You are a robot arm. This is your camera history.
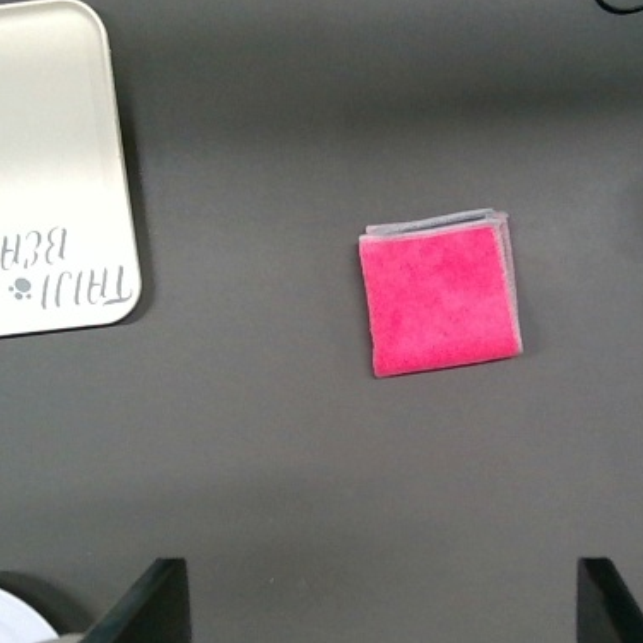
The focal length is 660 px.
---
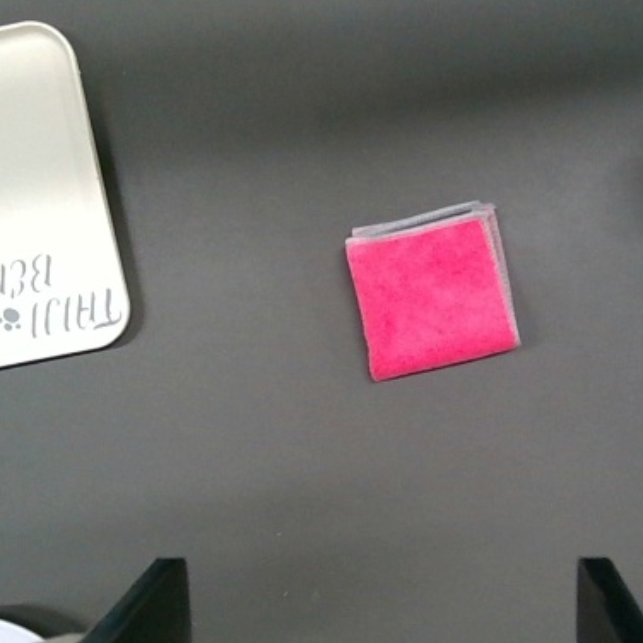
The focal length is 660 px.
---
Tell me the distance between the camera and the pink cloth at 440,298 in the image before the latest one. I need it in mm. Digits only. 532
